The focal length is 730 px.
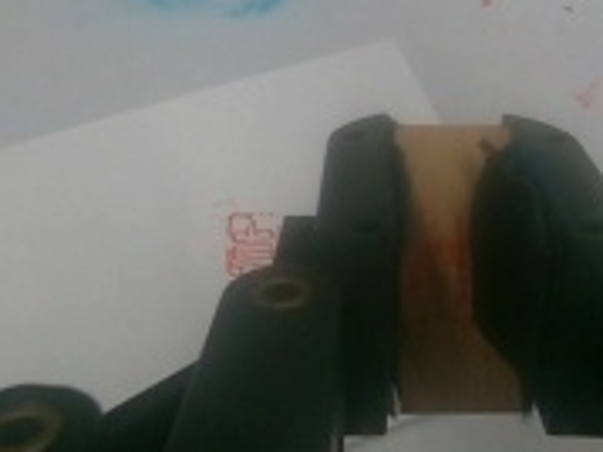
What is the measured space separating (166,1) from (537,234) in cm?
16.2

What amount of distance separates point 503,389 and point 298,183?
109mm

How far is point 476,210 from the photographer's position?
97 mm

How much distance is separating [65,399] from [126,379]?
11.0cm

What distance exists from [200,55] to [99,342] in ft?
0.271

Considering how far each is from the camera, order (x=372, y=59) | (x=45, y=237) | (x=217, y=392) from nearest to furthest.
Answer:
(x=217, y=392) < (x=45, y=237) < (x=372, y=59)

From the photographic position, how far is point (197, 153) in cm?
19.6

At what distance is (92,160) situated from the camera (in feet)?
0.640

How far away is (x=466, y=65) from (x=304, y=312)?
0.157m

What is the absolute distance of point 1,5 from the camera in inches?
8.35

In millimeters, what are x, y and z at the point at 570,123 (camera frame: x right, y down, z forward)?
(79, -30, 206)

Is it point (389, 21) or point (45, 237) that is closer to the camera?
point (45, 237)

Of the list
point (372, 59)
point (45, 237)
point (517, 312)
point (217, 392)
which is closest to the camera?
point (217, 392)

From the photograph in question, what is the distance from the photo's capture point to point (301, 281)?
0.252 feet

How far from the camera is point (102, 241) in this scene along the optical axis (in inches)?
7.36

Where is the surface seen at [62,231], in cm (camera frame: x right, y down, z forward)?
(-5.8, 0.1, 18.8)

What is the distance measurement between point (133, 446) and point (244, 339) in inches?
0.52

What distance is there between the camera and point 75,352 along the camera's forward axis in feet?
0.579

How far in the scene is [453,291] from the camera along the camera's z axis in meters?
0.095

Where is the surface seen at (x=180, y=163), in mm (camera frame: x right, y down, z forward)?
(-31, -17, 195)

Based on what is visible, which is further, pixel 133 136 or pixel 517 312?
pixel 133 136

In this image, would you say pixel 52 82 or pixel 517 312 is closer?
pixel 517 312

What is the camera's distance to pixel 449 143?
0.346 feet
